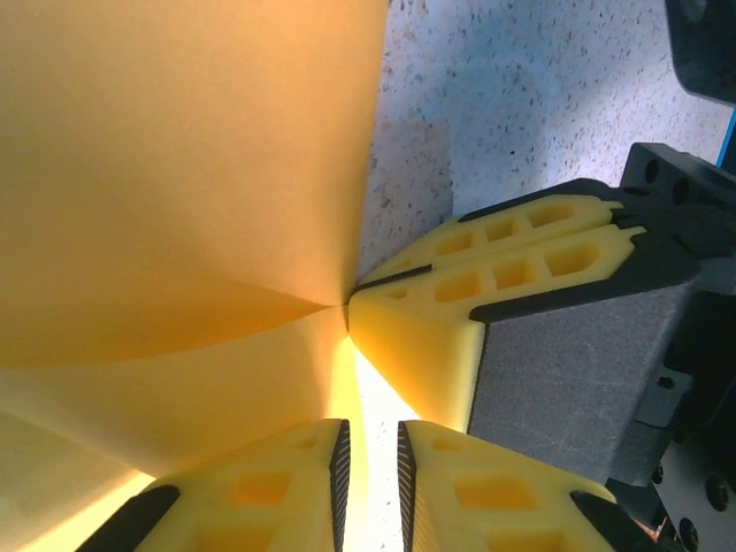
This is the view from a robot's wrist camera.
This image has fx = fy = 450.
the surface at (x=150, y=391) observed depth	8.2 cm
the surface at (x=510, y=446) depth value	9.7 cm
range delta the surface at (x=338, y=258) minus the surface at (x=66, y=75)	4.8 cm
the paper @ (x=173, y=173) depth (from camera)	7.5 cm
the surface at (x=114, y=271) camera distance	7.3 cm
